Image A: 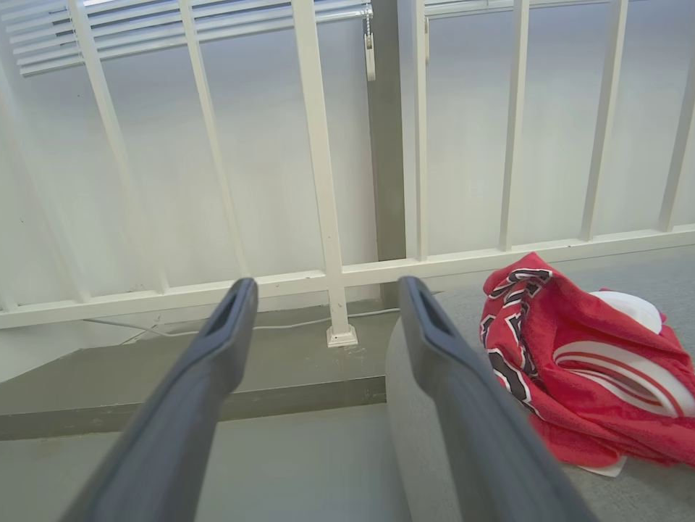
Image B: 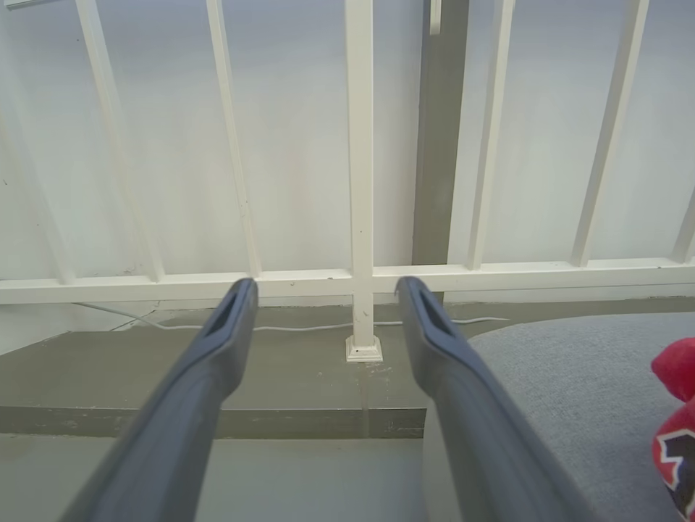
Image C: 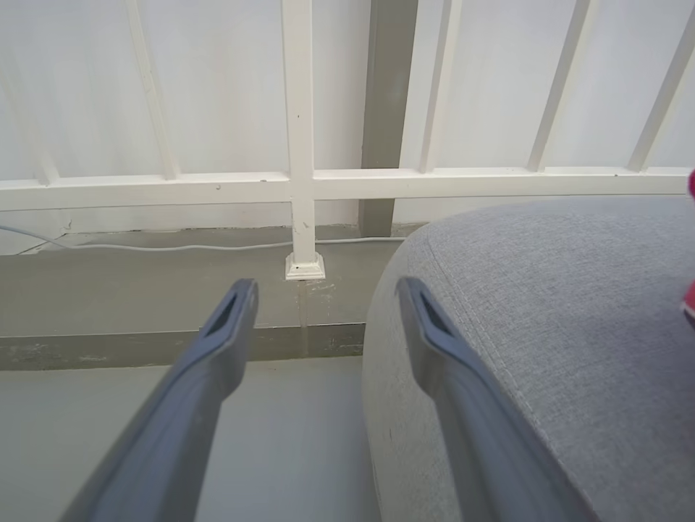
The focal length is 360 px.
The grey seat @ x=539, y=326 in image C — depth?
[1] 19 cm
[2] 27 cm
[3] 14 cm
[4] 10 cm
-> [1]
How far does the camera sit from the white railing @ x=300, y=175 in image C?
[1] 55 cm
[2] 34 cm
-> [1]
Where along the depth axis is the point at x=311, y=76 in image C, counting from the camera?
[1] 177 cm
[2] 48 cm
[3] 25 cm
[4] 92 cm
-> [2]
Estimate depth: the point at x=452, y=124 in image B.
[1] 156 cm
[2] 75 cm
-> [2]
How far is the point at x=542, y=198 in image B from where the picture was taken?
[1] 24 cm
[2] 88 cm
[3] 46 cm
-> [2]
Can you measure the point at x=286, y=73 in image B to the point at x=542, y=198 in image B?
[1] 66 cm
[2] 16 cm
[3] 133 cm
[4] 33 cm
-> [1]
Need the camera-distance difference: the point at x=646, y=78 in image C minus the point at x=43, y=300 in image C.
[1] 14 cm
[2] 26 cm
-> [2]
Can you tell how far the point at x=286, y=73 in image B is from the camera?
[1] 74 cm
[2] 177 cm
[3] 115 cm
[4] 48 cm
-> [1]
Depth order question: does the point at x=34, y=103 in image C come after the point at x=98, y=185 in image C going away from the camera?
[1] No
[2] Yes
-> [2]
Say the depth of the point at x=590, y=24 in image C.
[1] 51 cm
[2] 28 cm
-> [1]
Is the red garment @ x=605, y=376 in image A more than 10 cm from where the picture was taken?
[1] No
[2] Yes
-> [2]
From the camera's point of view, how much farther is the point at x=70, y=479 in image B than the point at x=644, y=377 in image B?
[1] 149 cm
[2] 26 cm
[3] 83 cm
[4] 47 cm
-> [2]
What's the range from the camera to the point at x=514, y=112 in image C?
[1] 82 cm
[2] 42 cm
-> [1]
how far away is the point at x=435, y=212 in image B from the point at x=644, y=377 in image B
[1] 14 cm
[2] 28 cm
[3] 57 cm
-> [3]
